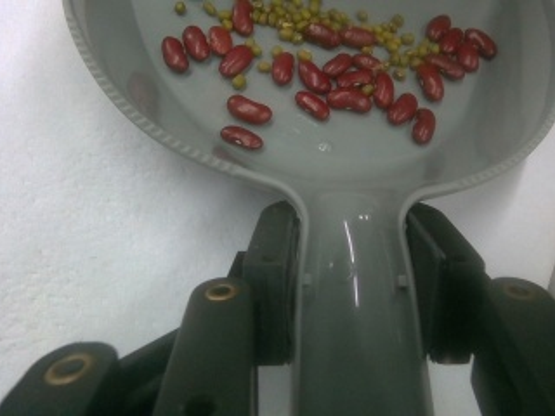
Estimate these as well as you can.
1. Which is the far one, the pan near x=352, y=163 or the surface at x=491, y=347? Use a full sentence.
Of the pan near x=352, y=163 and the surface at x=491, y=347, the one sitting further away is the pan near x=352, y=163.
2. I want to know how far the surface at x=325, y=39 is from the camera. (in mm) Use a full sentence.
The distance from the camera to the surface at x=325, y=39 is 157mm.
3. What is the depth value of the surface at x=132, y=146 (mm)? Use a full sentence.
Looking through the camera, the surface at x=132, y=146 is about 136mm away.
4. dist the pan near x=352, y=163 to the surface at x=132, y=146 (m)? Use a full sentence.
The pan near x=352, y=163 and the surface at x=132, y=146 are 0.077m apart.
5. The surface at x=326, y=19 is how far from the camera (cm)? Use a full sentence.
The distance from the camera to the surface at x=326, y=19 is 16.4cm.
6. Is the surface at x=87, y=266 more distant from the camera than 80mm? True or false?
true
